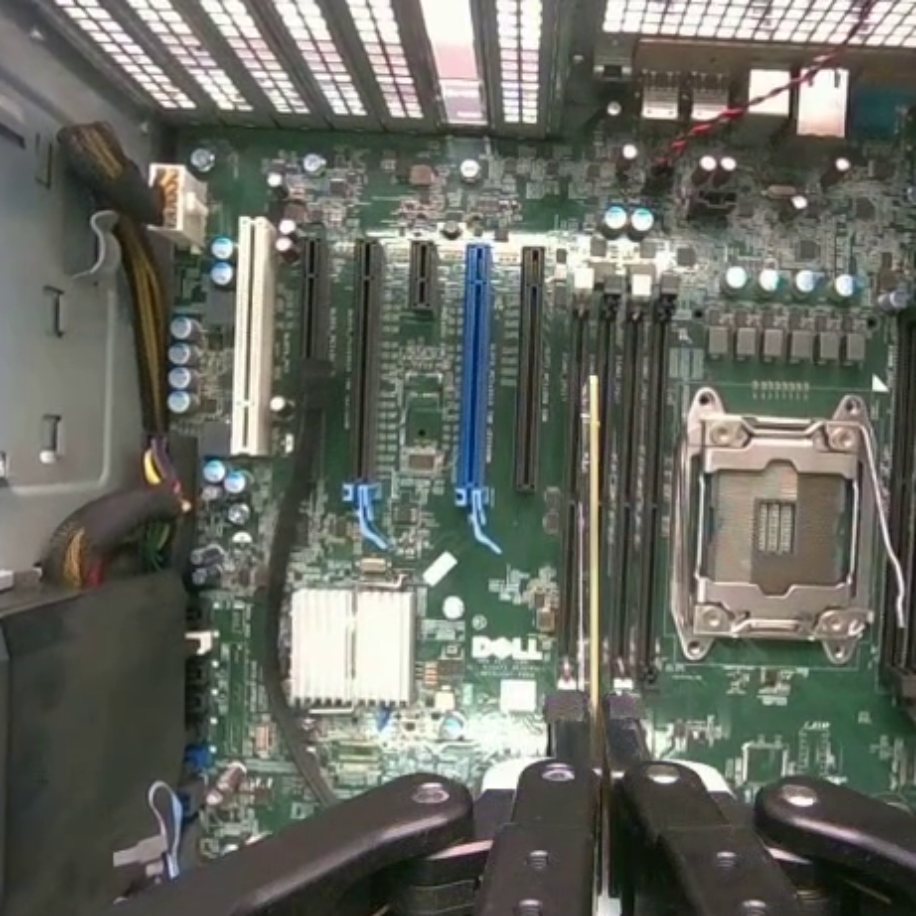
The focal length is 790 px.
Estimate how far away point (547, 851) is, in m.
0.087
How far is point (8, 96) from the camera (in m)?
0.210
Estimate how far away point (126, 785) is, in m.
0.234
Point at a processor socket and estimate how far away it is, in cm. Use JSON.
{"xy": [775, 519], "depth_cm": 29.6}
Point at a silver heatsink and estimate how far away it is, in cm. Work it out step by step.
Position in the image: (352, 646)
Edges: (291, 643), (414, 646)
Span in the image = √((414 - 291)² + (646 - 643)²) = 123 px
Physical span ≈ 4.6 cm
Distance = focal length · physical span / span in the image = 790 · 4.6 / 123 = 29.5 cm
